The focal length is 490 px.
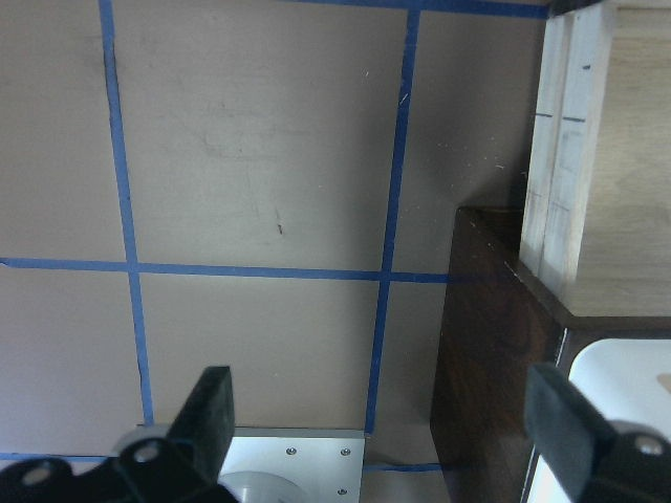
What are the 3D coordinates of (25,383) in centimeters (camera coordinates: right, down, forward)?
(-32.9, 13.8, 50.5)

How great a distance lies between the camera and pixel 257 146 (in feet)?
1.384

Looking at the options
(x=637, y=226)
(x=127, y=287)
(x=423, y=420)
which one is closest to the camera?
(x=637, y=226)

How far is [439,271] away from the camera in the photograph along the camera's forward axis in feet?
1.559

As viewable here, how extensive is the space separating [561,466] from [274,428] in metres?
0.462

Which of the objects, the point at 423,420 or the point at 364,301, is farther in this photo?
the point at 423,420

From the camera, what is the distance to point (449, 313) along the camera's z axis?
47.1cm

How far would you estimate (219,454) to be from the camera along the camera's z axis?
0.130 meters

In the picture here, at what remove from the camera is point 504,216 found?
0.429 m

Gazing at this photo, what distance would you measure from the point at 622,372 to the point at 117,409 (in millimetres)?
485

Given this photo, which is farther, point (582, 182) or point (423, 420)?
point (423, 420)

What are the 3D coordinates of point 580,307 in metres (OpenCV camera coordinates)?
(0.166, 0.040, 0.344)

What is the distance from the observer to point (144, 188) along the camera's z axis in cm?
43.2

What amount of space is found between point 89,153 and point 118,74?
73 mm

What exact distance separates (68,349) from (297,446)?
0.257m

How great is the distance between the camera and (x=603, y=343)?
255 mm

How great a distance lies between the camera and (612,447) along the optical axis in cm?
9.9

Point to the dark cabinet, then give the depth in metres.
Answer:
[493,357], 0.354 metres
